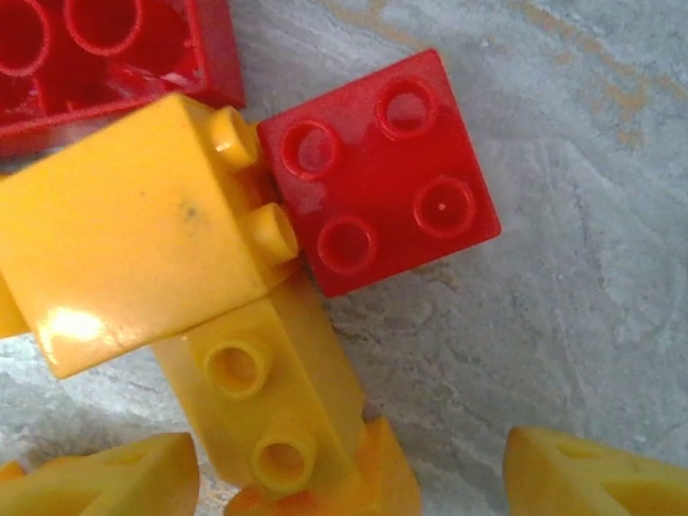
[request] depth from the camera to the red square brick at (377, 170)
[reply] ~8 centimeters
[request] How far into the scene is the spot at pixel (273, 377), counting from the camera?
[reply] ~8 centimeters
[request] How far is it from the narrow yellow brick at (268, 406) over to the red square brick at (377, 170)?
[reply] ~4 centimeters
